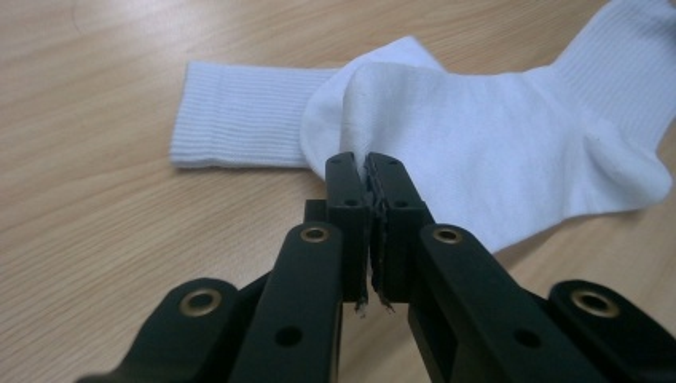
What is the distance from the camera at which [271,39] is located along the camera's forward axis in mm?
223

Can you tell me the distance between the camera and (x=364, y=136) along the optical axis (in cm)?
13.6

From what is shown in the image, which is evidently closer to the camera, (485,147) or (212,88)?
(485,147)

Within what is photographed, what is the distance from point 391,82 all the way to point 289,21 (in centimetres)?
12.1

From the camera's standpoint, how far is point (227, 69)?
19.7 cm

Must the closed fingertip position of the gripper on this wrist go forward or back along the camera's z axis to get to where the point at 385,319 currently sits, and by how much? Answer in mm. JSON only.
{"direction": "forward", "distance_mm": 32}

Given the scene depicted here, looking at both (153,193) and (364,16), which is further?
(364,16)

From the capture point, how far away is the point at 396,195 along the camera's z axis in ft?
0.299

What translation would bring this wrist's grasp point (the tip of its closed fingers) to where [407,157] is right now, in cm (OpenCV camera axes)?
(2.0, -1.7, 4.0)

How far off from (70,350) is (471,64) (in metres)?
0.256

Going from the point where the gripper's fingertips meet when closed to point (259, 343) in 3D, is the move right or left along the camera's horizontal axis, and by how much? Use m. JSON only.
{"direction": "left", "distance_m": 0.022}

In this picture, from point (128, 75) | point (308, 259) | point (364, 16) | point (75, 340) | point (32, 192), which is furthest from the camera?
point (364, 16)

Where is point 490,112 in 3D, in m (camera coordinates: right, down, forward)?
(0.076, -0.040, 0.172)

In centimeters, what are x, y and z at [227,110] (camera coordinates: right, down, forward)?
(-5.8, -4.3, 18.2)

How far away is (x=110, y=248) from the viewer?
14.9 centimetres

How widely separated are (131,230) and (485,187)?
0.157 metres

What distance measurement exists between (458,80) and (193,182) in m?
0.140

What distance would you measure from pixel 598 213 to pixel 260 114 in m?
0.184

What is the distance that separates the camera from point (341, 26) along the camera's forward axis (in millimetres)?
235

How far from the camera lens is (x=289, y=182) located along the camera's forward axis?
0.172 metres

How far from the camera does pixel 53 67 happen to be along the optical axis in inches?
7.75

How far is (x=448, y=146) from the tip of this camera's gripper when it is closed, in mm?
67

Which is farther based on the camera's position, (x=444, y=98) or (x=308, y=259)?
(x=444, y=98)

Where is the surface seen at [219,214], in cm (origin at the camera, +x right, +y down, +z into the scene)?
(-5.5, 1.1, 16.1)

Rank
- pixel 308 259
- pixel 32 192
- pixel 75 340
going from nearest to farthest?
pixel 308 259 < pixel 75 340 < pixel 32 192

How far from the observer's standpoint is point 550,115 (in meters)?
0.181
